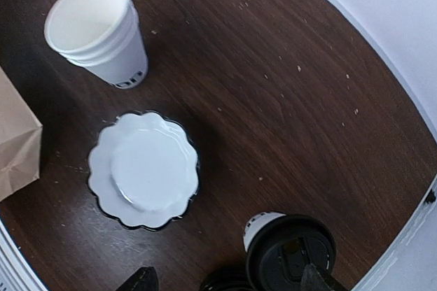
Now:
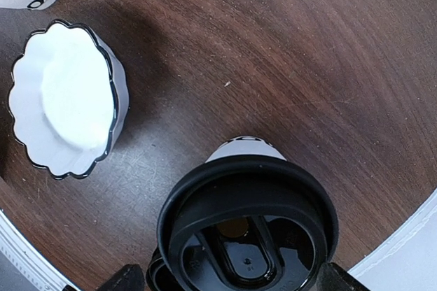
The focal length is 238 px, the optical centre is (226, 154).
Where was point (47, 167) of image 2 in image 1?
[118, 218]
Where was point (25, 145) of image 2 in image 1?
[97, 197]
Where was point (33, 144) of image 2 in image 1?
[104, 197]
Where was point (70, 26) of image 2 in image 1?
[167, 119]
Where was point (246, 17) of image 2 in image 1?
[275, 137]
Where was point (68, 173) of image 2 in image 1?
[142, 226]
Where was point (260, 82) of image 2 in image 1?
[280, 179]
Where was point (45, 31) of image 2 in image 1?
[140, 114]
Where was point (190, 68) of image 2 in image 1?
[238, 166]
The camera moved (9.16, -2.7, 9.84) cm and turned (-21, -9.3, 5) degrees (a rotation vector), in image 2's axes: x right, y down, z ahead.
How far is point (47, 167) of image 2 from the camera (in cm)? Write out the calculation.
In image 1: (118, 218)
Lens distortion: too large to triangulate
Depth ~ 18.3 cm
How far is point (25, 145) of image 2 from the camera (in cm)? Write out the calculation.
In image 1: (97, 197)
Lens distortion: too large to triangulate
Depth ~ 17.8 cm
